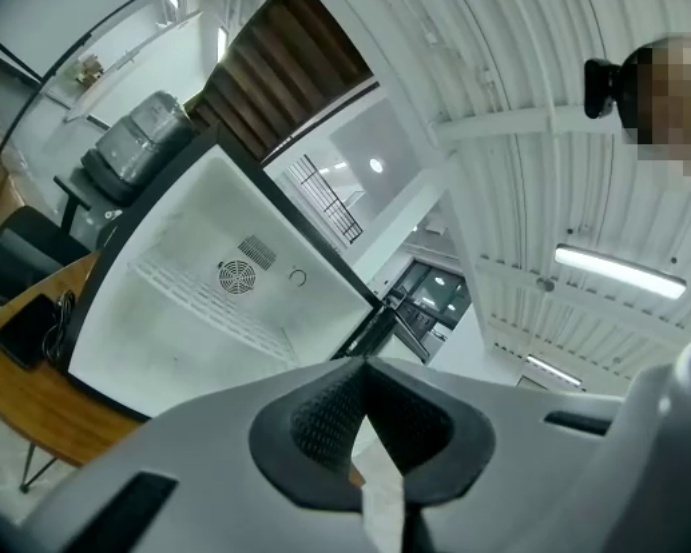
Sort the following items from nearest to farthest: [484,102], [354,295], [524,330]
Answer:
[354,295] → [484,102] → [524,330]

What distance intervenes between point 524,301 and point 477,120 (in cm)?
268.1

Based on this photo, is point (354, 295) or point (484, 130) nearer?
point (354, 295)

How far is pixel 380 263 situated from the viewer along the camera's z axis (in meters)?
1.54

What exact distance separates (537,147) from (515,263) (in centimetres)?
158.5

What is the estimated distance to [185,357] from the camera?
1.360 feet

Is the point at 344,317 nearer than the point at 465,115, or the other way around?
the point at 344,317

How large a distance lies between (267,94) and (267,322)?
2.61 m

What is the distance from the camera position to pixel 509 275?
7.182 feet

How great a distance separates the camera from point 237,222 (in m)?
0.40

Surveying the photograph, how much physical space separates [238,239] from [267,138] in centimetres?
253.3

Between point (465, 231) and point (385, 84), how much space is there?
70.71 inches

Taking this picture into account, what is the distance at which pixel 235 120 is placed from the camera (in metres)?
1.98

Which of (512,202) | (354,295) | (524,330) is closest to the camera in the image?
(354,295)

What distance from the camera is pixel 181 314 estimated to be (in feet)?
1.28

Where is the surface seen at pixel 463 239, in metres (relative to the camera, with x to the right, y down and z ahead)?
(1.445, -0.444, 2.214)

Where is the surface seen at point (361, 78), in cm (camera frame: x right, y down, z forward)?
(10.9, -181.7, 136.1)

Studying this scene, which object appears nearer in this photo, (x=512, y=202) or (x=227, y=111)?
(x=512, y=202)

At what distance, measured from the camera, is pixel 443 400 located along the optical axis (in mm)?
64

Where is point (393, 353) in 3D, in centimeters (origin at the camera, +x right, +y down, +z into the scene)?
(10.6, 17.4, 43.1)

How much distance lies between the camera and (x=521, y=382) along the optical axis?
385.0cm

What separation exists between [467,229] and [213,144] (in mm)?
2560

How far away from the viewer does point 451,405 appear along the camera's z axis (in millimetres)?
60
